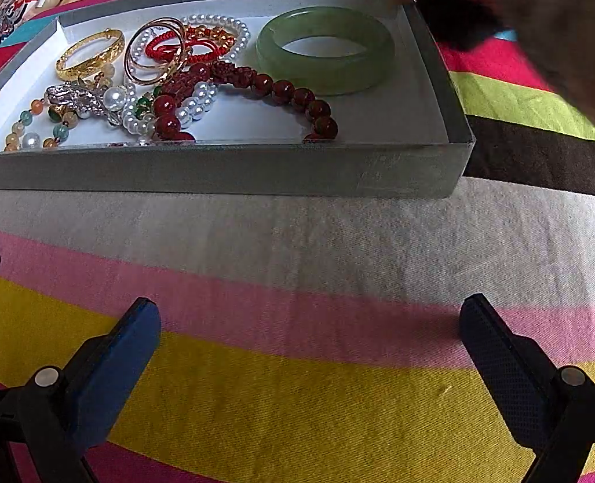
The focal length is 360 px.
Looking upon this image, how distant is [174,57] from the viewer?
0.190 metres

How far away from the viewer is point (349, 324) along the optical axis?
0.376 ft

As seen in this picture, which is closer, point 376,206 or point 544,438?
point 544,438

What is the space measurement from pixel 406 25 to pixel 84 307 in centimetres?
23.0

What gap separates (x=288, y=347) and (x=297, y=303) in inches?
0.61

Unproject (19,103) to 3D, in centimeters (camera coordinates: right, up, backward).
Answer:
(-21.1, 9.7, -19.3)

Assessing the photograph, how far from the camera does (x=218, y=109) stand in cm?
16.5

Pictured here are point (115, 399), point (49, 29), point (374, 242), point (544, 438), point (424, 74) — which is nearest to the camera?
point (544, 438)

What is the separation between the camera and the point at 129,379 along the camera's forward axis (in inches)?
3.58

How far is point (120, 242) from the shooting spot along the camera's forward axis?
0.442 ft

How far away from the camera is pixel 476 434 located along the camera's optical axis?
92 millimetres

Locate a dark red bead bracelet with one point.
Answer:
(274, 92)

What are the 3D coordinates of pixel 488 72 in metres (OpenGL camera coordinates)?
(0.120, 0.105, -0.184)

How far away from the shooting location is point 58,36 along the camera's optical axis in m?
0.217

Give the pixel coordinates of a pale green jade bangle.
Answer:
(326, 49)

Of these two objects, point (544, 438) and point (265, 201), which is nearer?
point (544, 438)

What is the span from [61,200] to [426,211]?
6.59 inches

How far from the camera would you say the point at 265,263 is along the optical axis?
0.128 m

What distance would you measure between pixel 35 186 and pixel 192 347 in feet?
0.415
